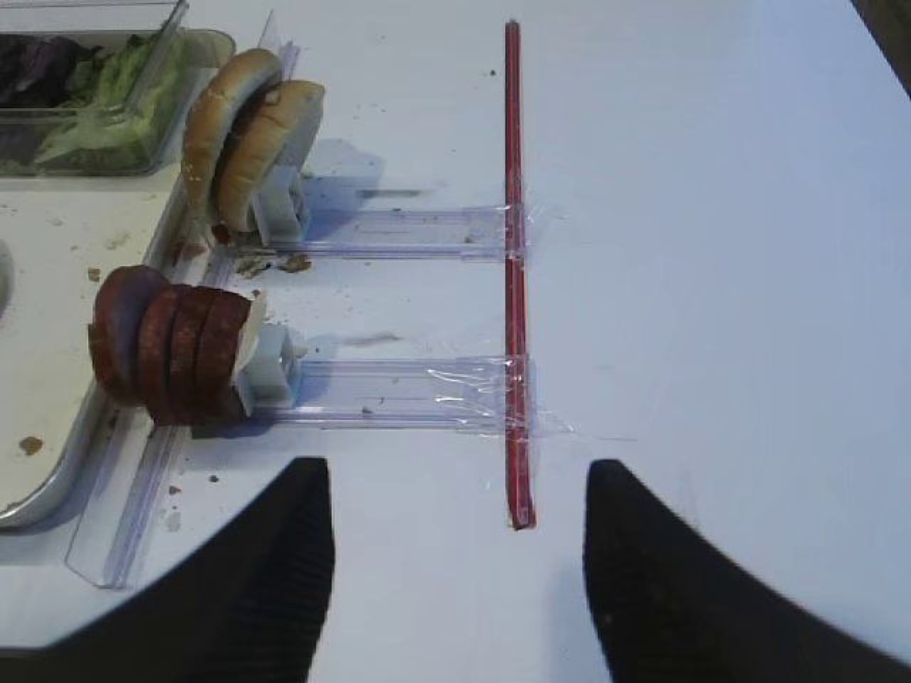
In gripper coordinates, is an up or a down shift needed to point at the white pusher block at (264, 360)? down
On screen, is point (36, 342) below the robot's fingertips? no
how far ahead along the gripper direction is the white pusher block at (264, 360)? roughly 6.9 inches
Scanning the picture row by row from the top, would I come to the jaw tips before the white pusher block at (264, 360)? no
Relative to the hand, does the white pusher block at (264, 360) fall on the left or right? left
